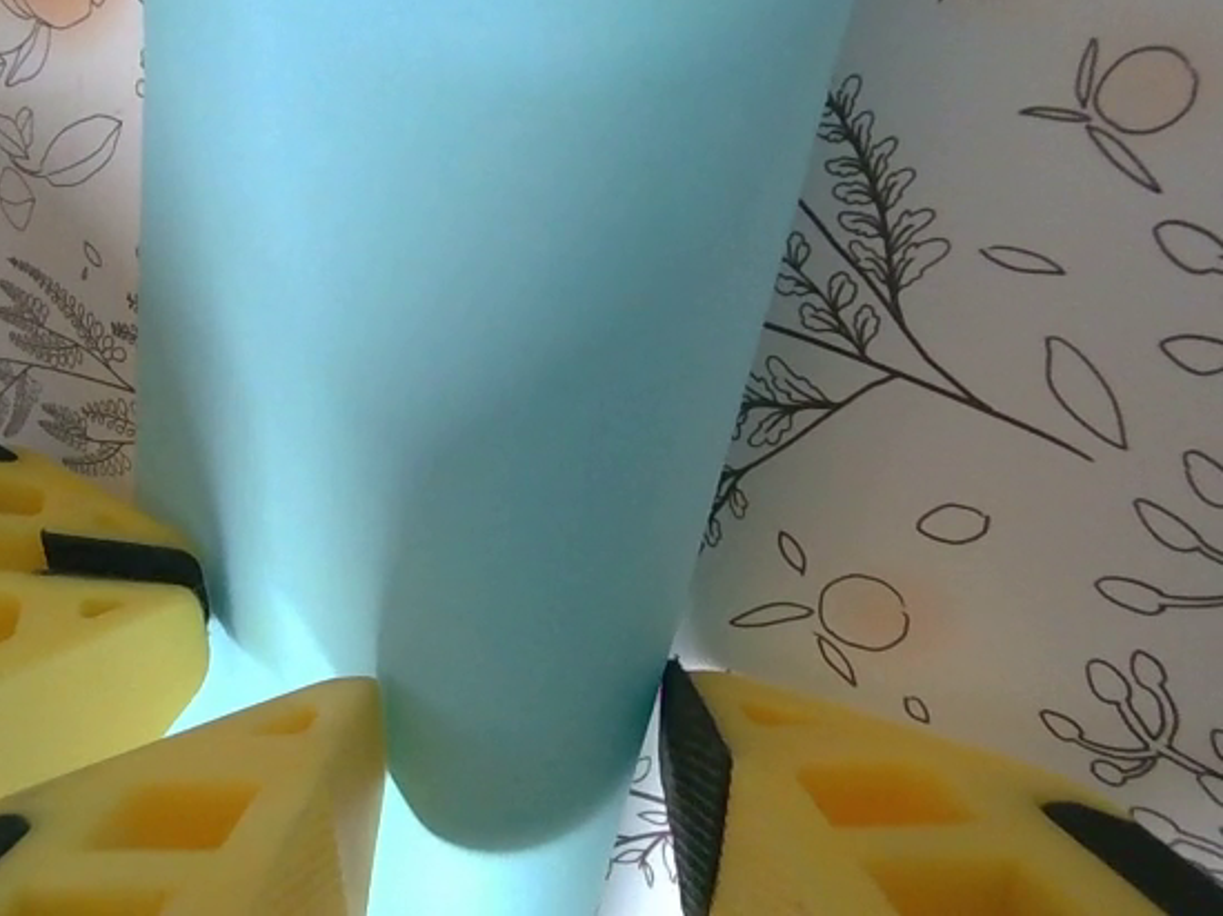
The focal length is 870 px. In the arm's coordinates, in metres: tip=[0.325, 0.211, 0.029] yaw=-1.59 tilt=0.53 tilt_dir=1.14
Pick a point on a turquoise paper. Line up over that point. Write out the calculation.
Turquoise paper: at (483, 103)
Going straight down, the gripper lands at: (543, 695)
Gap right in the picture ≈ -0.005 m
Gap up in the picture ≈ 0.063 m
Picture right, in the arm's axes = (cos(yaw), sin(yaw)) = (cos(-1.59), sin(-1.59)) = (-0.019, -1.000)
Picture up, in the arm's axes = (-sin(yaw), cos(yaw)) = (1.000, -0.019)
Move = gap right × picture right + gap up × picture up = -0.005 × (-0.019, -1.000) + 0.063 × (1.000, -0.019) = (0.063, 0.004) m
New position = tip + move = (0.325, 0.211) + (0.063, 0.004) = (0.388, 0.215) m
Distance to move = √(0.063² + 0.004²) = 0.063 m
Lined up to begin with (within 0.02 m)? 0.063 ≥ 0.02, so no
